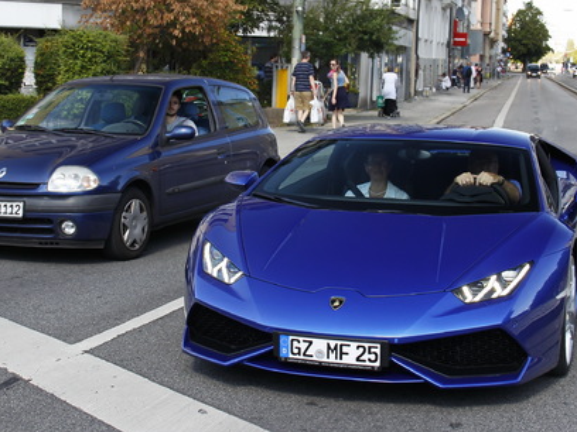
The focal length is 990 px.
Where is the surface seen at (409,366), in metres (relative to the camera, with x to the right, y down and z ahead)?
(0.54, 0.67, 4.42)

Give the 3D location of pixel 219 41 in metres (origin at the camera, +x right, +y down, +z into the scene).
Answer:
(-1.60, -4.07, 22.95)

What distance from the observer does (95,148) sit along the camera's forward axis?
8211 millimetres

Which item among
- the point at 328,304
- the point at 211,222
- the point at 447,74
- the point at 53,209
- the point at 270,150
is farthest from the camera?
the point at 447,74

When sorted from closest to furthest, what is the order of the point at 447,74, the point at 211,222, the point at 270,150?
the point at 211,222 < the point at 270,150 < the point at 447,74

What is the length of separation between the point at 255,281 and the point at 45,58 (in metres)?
16.9

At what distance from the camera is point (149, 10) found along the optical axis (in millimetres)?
21244

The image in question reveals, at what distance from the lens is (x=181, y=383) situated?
4.91 m

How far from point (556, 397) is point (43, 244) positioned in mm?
4471

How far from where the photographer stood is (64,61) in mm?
20163

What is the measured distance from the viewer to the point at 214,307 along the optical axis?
474 cm

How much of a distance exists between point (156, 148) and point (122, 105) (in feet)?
2.10

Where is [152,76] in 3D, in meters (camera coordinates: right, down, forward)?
(-1.34, -1.36, 9.63)

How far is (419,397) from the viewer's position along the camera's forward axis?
188 inches

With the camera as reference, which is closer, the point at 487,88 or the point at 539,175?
the point at 539,175

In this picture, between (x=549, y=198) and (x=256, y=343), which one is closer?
(x=256, y=343)

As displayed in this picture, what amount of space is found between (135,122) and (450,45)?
2780 inches

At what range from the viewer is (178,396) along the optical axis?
186 inches

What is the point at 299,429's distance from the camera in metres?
4.30

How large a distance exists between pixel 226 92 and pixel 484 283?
6.03m

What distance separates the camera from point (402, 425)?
440 centimetres

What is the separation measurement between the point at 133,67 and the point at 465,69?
1553 inches
